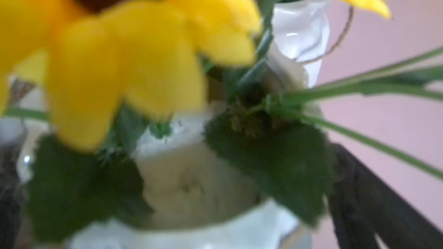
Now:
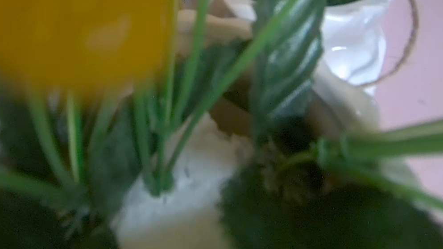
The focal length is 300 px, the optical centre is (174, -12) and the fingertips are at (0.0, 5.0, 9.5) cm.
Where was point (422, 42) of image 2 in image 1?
[359, 29]
